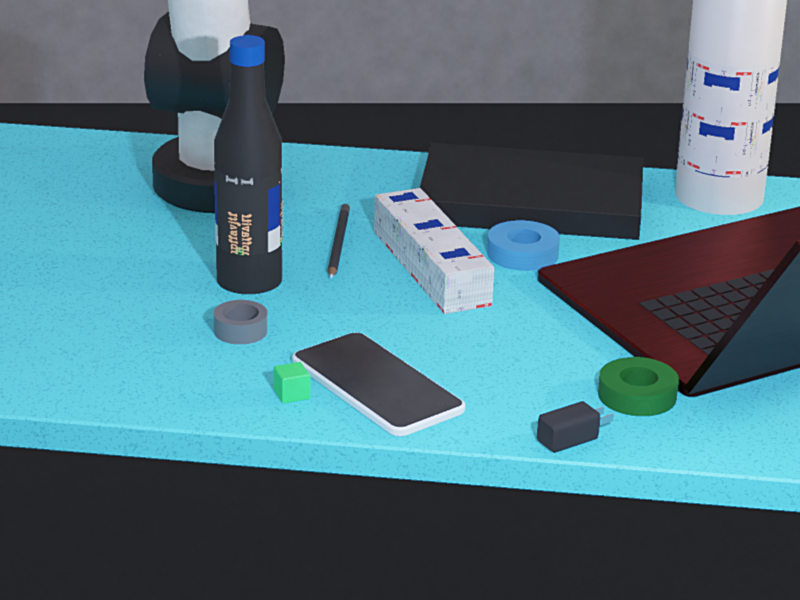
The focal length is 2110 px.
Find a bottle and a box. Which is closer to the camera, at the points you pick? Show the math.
Bottle: pixel (248, 179), depth ≈ 185.0 cm
Box: pixel (536, 189), depth ≈ 205.4 cm
Compare the depths: 185.0 < 205.4
Closer to the camera: bottle
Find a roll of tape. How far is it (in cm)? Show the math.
Pixel: (240, 322)
Edge pixels: (214, 322), (267, 322)
Size in the image = 267 - 214 = 53 px
True size ≈ 4.6 cm
Distance = focal length · true size / size in the image = 2110 · 4.6 / 53 = 183.1 cm
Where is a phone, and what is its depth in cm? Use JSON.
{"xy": [379, 384], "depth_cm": 175.1}
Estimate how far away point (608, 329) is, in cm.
184.4
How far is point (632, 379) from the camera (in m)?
1.77
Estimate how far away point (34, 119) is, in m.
4.61
